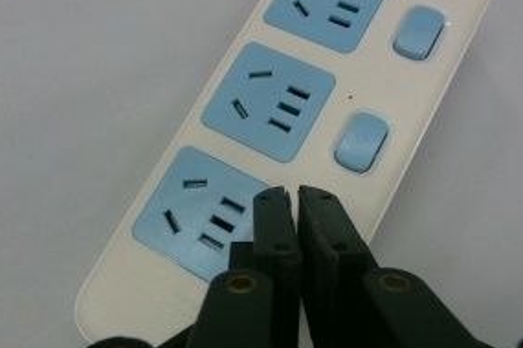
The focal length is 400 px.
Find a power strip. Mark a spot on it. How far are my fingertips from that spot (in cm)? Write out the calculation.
Where the fingertips would meet: at (294, 219), depth: about 11.4 cm
Power strip: at (312, 110), depth: about 12.5 cm
Forward = object depth - fingertip depth = 12.5 - 11.4 = 1.1 cm
Right of the fingertips: about 0.7 cm
Down from the fingertips: about -3.3 cm
Distance = sqrt(forward^2 + right^2 + down^2) = sqrt(1.1^2 + 0.7^2 + (-3.3)^2) = 3.5 cm
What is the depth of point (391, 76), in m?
0.125
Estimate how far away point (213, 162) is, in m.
0.125
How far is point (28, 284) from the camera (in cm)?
15.5
